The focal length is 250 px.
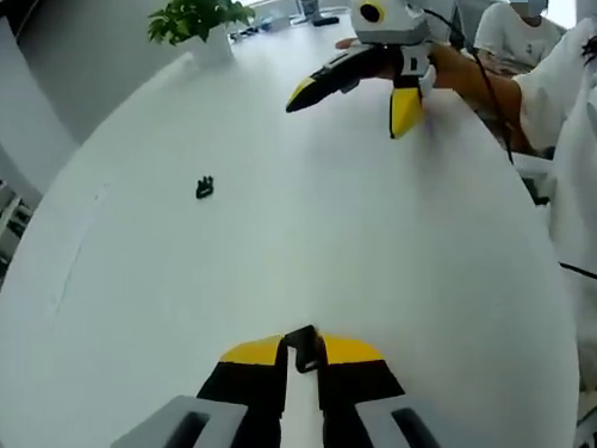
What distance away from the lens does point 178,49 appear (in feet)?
5.579

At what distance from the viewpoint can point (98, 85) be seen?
140.9cm

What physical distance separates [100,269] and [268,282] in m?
0.228

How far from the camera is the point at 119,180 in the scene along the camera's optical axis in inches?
13.99

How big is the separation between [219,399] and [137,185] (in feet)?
1.189

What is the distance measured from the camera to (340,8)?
1038 mm

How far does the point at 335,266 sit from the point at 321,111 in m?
0.222

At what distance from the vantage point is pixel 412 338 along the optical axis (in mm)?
136

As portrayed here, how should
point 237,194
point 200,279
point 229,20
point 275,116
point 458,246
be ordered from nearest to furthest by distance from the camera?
point 458,246 → point 200,279 → point 237,194 → point 275,116 → point 229,20

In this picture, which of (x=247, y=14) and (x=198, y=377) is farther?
(x=247, y=14)

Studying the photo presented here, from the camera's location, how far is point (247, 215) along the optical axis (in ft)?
0.754

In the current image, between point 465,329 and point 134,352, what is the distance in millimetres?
261

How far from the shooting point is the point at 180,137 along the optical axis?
375mm

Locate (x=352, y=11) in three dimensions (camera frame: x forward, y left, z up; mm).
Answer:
(195, -59, 228)

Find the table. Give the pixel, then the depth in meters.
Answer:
(402, 266), 0.167 meters

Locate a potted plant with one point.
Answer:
[199,6]

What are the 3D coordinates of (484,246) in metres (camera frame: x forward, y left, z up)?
(0.156, -0.144, -0.018)

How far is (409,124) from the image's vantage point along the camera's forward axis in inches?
6.85

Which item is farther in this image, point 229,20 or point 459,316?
point 229,20
